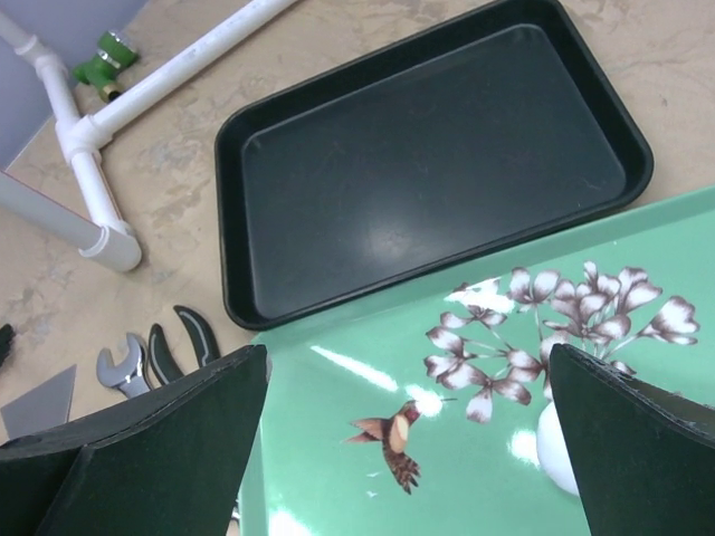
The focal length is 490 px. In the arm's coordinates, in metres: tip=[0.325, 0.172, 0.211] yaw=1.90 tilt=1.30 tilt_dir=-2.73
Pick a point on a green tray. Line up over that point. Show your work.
Green tray: at (712, 381)
Going straight down, the gripper lands at: (493, 443)
Gap right in the picture ≈ 0.134 m
Gap up in the picture ≈ 0.029 m
Picture right, in the arm's axes = (cos(yaw), sin(yaw)) = (cos(1.90), sin(1.90)) = (-0.323, 0.946)
Picture up, in the arm's axes = (-sin(yaw), cos(yaw)) = (-0.946, -0.323)
Move = gap right * picture right + gap up * picture up = 0.134 * (-0.323, 0.946) + 0.029 * (-0.946, -0.323) = (-0.071, 0.117) m
New position = tip + move = (0.325, 0.172) + (-0.071, 0.117) = (0.254, 0.289) m
Distance to move = sqrt((-0.071)^2 + 0.117^2) = 0.137 m
Lined up before moving (within 0.02 m)? 0.137 >= 0.02, so no
